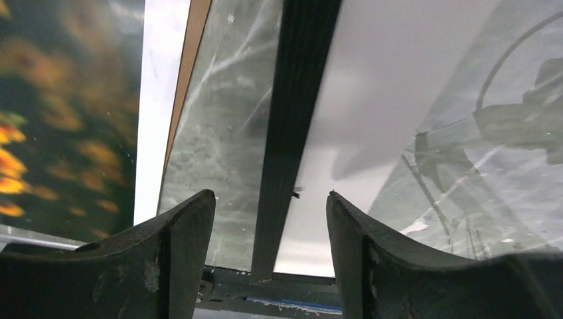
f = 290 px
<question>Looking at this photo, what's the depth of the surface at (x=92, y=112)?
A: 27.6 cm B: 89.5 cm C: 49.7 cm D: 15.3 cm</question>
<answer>D</answer>
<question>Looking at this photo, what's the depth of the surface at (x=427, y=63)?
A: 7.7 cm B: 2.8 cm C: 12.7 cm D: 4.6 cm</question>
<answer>C</answer>
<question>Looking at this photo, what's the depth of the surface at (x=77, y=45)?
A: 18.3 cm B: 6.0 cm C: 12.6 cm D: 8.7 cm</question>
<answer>C</answer>
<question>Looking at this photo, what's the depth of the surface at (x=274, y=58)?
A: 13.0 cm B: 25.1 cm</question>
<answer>A</answer>
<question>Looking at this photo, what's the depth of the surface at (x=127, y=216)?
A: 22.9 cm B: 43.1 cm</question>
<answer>A</answer>
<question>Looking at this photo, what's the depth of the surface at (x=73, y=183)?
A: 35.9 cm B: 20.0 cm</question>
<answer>B</answer>
